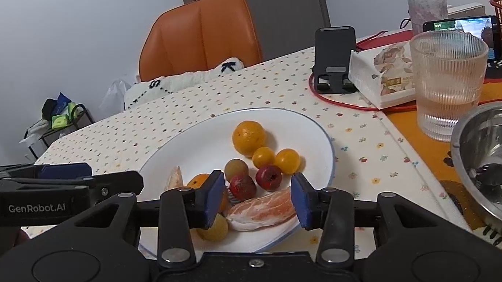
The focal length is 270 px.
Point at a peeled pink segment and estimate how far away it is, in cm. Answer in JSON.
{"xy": [273, 209], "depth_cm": 20.2}
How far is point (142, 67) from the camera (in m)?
0.888
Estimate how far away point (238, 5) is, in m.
0.745
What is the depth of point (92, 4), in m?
1.471
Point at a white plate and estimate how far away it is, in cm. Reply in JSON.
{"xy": [203, 148], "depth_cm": 31.9}
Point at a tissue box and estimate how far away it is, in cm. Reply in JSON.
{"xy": [380, 72], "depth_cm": 28.1}
